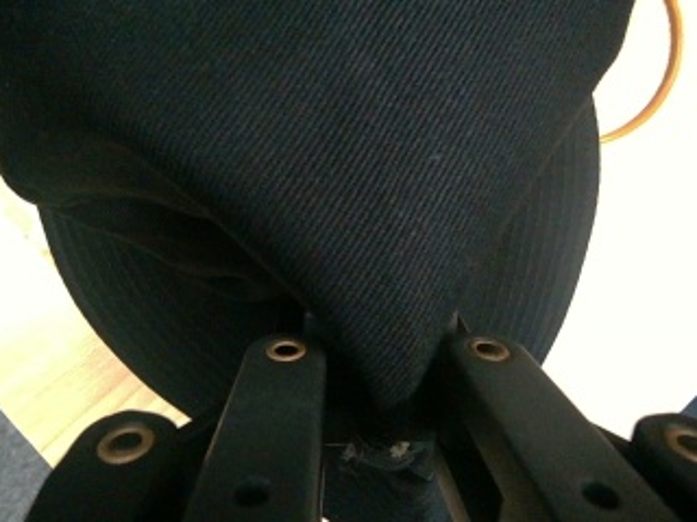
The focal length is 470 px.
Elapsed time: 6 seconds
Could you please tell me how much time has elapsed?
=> 6 seconds
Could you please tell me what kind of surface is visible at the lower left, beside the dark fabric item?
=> It is a light, pale surface with a wood-like grain.
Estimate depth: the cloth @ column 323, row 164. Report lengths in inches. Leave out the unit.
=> 2.8
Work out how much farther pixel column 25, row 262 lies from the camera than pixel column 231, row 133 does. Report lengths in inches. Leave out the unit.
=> 8.0
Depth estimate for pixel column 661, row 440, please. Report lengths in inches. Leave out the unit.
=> 2.4
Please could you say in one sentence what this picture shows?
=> It shows a close-up of a dark fabric item, possibly a hat, at the black fingers of a gripper.
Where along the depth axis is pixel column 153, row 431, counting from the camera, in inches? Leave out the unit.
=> 2.4
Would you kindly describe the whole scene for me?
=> A dark fabric item with a ribbed weave and a wide, rounded, stitched edge fills most of the view. Black gripper fingers with brass-coloured ringed holes reach in from the bottom, with the fabric bunched between them. Behind it are a bright, pale surface and part of a thin golden-brown curve at the upper right.
